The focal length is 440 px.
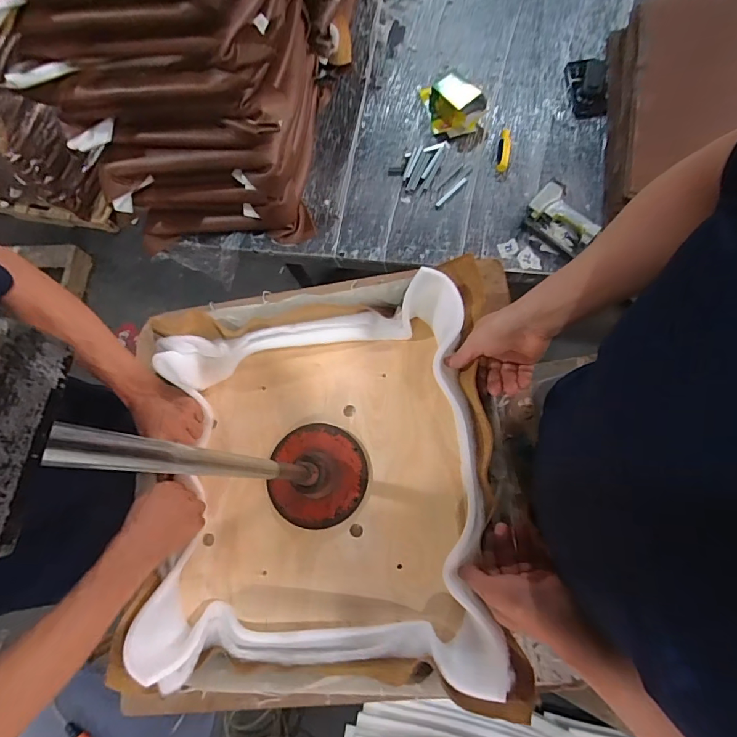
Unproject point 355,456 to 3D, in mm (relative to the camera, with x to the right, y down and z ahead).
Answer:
(-18, 127, 638)

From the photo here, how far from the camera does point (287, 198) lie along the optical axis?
3.576ft

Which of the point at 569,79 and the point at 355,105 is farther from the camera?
the point at 355,105

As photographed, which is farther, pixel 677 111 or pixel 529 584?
pixel 677 111

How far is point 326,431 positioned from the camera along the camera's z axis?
0.649 metres

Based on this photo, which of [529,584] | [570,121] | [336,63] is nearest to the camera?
[529,584]

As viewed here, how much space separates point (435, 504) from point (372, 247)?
2.320ft

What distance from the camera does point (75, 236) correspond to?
92.26 inches

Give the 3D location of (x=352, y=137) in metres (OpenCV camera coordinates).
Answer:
(-0.045, -0.631, 1.207)

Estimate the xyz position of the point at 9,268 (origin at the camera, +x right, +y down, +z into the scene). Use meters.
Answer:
(-0.447, -0.124, 0.549)

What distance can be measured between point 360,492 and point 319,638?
190mm

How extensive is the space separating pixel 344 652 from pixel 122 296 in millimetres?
1994

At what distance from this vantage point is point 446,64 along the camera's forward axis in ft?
3.956

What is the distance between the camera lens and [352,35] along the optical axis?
4.007ft

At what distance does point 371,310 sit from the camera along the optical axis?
2.212 ft

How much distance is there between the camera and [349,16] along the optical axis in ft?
4.102

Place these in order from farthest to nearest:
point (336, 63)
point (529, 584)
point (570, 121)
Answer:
1. point (336, 63)
2. point (570, 121)
3. point (529, 584)

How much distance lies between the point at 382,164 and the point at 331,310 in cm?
66.9

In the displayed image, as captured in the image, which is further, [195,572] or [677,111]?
[677,111]

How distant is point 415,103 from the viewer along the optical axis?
1.194 m

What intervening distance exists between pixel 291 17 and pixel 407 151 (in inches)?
15.47

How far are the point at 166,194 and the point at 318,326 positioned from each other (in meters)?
0.673

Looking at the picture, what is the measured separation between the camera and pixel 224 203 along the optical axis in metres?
1.095
